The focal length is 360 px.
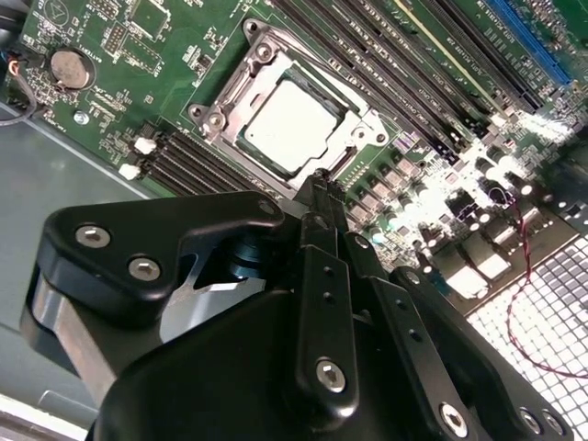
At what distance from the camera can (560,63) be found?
185 millimetres

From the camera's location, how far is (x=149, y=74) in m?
0.202

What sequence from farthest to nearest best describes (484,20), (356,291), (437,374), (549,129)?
1. (549,129)
2. (484,20)
3. (356,291)
4. (437,374)

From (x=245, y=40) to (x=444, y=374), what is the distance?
182mm

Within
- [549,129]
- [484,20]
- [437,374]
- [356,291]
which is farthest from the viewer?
[549,129]

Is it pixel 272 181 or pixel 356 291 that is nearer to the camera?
pixel 356 291

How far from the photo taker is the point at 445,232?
0.248 metres

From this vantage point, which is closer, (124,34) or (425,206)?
(124,34)

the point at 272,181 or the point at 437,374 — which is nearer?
the point at 437,374

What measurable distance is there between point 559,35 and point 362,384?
0.191 meters

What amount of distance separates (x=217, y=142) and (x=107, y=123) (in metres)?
0.067

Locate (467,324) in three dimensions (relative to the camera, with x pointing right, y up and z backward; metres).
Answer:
(0.049, -0.030, -0.101)

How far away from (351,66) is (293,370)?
0.173 meters

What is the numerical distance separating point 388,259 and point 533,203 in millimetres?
97

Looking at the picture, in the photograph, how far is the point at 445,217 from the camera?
0.791 ft

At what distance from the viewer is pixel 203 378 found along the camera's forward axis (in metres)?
0.061

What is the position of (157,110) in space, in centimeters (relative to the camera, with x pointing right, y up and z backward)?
(-7.9, 6.3, -21.1)

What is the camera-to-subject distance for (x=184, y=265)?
0.090 metres

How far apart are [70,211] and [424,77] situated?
0.603 ft

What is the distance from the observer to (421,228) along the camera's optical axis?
24.7 centimetres

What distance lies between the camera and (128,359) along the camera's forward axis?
65 millimetres

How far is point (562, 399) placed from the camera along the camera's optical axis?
168 mm

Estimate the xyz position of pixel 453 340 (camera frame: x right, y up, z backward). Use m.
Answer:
(0.042, -0.032, -0.095)
